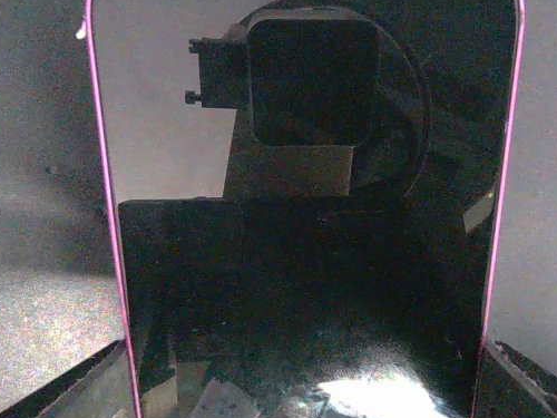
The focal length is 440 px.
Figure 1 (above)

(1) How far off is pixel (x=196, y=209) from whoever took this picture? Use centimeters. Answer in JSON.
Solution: {"result_cm": 7.8}
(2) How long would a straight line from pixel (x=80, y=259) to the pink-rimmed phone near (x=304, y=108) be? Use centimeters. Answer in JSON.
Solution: {"result_cm": 7.3}
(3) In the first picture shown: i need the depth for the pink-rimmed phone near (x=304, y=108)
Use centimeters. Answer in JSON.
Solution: {"result_cm": 7.4}
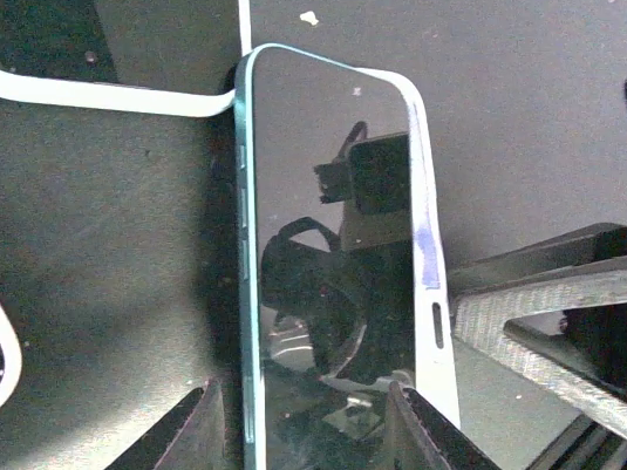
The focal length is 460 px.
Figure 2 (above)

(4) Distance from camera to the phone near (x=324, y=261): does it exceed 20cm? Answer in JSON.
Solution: {"result": false}
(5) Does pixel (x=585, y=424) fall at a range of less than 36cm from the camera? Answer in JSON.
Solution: {"result": true}
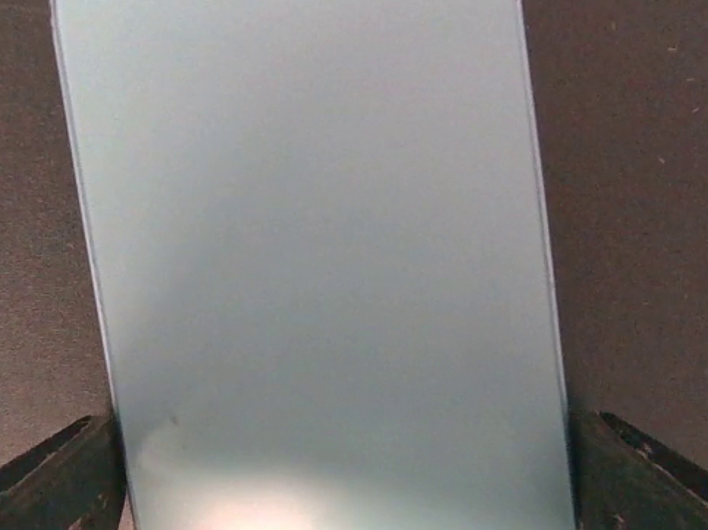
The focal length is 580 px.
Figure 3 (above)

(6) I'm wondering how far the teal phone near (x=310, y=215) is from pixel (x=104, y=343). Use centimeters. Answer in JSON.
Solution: {"result_cm": 3.9}
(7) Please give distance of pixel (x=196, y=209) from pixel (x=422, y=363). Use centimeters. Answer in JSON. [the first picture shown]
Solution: {"result_cm": 5.2}
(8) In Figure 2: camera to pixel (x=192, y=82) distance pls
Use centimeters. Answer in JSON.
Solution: {"result_cm": 12.8}
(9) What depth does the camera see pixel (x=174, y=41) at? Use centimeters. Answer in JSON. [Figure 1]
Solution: {"result_cm": 7.3}
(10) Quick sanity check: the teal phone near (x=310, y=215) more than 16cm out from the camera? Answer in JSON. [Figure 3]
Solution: {"result": false}
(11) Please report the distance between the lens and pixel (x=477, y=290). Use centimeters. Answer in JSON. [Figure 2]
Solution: {"result_cm": 15.2}
